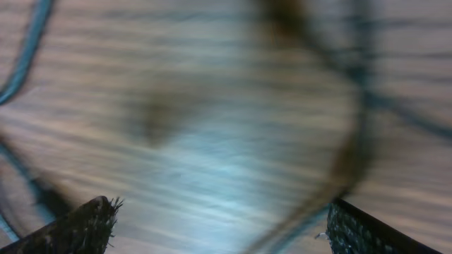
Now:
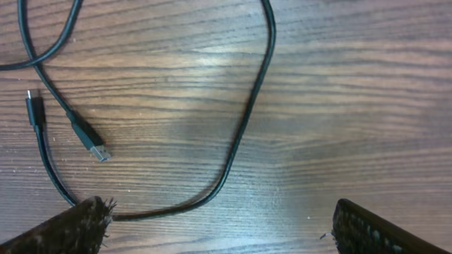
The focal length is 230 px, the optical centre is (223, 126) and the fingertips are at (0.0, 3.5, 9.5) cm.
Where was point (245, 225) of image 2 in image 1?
out of view
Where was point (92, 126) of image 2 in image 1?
[62, 197]
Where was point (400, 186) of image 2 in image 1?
out of view
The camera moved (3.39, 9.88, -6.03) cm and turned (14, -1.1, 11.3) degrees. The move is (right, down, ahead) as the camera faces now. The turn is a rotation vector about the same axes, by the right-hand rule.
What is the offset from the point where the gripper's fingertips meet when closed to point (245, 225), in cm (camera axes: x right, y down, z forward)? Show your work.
In image 1: out of view, so can't triangulate
Estimated depth: about 20.1 cm
Right of the camera = (x - centre x) * depth / focal length = (245 - 223) * 20.1 / 230 = 1.9 cm
Down from the camera = (y - centre y) * depth / focal length = (225 - 126) * 20.1 / 230 = 8.7 cm
From the fingertips = (right, down, depth) - fingertips = (1.9, 8.7, 20.1) - (0.0, 3.5, 9.5) = (1.9, 5.2, 10.6) cm
If I closed now, would that point be between the fingertips? no
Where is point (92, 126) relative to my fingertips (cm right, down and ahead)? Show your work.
In image 1: (62, 197)
Lens distortion: small
Without the rotation = (62, 197) rotated by (-14, 1.1, -11.3) degrees = (72, 299)
Disparity in y = 299 - 126 = 173 px
Pixels from centre = 299 - 126 = 173 px
Depth = (focal length * move down - pixels from centre * move ahead) / disparity = (230 * 9.88 - 173 * (-6.03)) / 173 = (2272.4 - (-1043.19)) / 173 = 3315.59 / 173 = 19.2 cm
Right of the camera: about -11.1 cm
Down from the camera: about 0.1 cm
From the fingertips = (right, down, depth) - fingertips = (-11.1, 0.1, 19.2) - (0.0, 3.5, 9.5) = (-11.1, -3.4, 9.7) cm
If I closed now, would that point be between the fingertips? no
